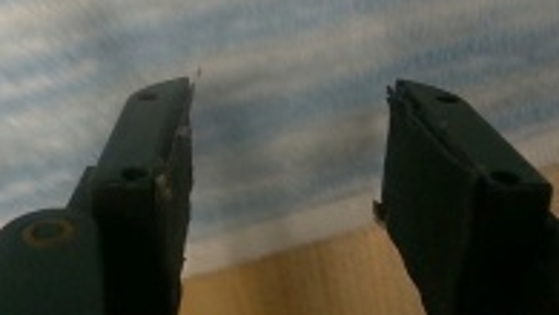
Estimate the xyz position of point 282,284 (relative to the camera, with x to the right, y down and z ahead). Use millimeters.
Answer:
(0, 26, 133)

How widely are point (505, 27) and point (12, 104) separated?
97mm

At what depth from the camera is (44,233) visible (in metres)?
0.068

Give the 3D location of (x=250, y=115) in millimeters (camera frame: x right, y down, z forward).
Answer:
(-6, -8, 121)

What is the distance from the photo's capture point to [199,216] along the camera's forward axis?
0.126m

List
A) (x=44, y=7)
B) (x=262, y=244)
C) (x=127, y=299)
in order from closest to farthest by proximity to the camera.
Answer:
(x=127, y=299) < (x=44, y=7) < (x=262, y=244)

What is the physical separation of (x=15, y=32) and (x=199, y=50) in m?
0.034

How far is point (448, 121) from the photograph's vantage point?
0.285 ft

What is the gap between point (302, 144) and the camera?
125 millimetres

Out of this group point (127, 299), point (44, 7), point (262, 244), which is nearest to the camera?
point (127, 299)

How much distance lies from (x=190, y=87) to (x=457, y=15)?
0.176 ft

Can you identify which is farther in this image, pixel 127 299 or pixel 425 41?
pixel 425 41

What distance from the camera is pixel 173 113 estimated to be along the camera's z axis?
8.6 centimetres

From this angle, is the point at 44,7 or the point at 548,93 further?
the point at 548,93

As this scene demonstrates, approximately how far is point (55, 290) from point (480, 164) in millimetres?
50

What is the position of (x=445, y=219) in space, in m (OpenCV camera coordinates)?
(0.021, 0.008, 0.081)

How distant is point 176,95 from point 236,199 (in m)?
0.033

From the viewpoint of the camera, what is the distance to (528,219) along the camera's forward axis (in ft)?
0.247

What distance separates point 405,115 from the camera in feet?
0.302

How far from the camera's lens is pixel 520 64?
12.8cm

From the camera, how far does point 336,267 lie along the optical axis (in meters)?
0.134

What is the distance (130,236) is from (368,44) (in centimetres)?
6.8

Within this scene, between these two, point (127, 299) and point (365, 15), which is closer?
point (127, 299)
